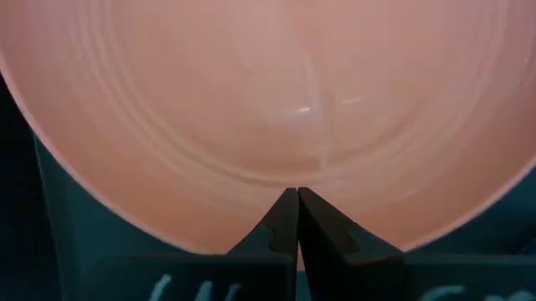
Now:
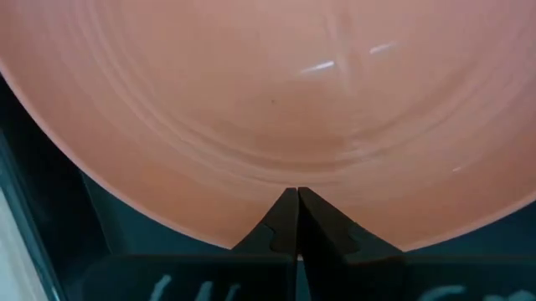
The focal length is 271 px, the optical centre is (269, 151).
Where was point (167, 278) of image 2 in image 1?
on the gripper
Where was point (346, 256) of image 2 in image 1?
on the gripper
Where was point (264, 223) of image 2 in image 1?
on the gripper
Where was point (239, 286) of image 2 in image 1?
on the gripper
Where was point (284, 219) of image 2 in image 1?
on the gripper
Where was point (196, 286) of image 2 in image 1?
on the gripper
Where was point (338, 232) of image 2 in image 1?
on the gripper
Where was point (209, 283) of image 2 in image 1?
on the gripper
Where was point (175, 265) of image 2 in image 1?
on the gripper
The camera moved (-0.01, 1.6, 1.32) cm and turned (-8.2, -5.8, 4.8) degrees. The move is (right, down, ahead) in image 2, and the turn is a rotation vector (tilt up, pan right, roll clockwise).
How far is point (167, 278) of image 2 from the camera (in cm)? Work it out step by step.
In image 1: it moves with the camera, so can't triangulate
Estimated depth ≈ 3.5 cm
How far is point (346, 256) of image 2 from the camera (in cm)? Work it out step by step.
In image 1: it moves with the camera, so can't triangulate
Estimated depth ≈ 5.7 cm
